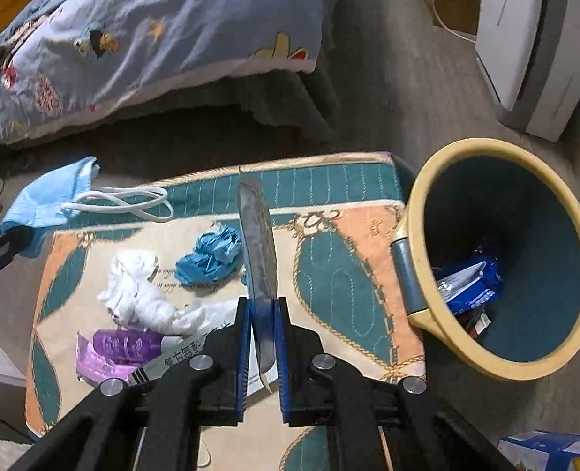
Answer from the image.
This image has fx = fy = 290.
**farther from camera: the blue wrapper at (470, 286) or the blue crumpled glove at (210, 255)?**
The blue wrapper.

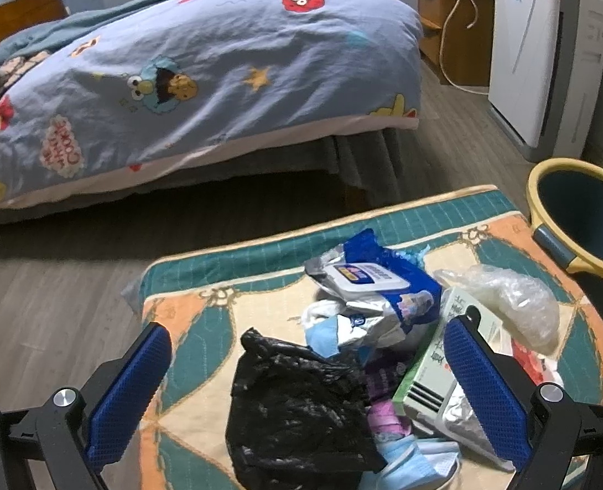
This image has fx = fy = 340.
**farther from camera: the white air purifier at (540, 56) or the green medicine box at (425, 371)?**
The white air purifier.

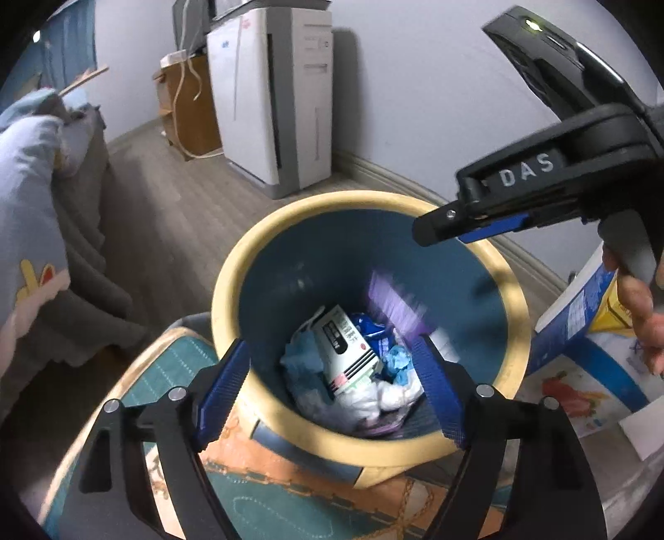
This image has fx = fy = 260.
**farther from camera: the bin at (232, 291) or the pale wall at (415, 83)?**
The pale wall.

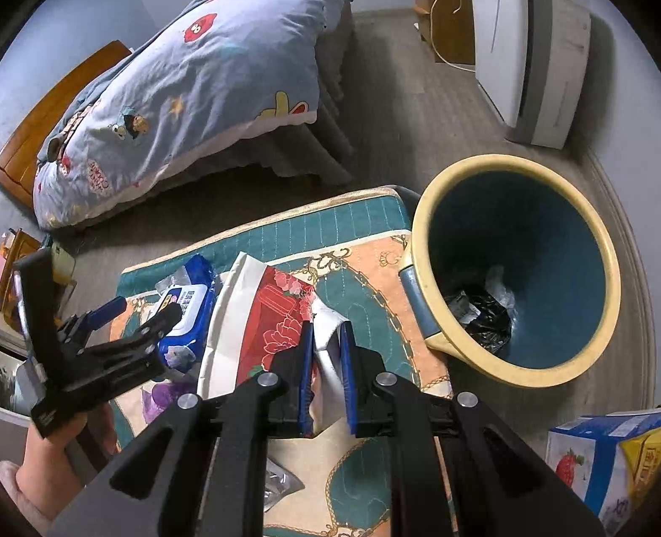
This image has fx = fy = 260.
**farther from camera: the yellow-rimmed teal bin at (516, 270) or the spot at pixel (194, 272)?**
The yellow-rimmed teal bin at (516, 270).

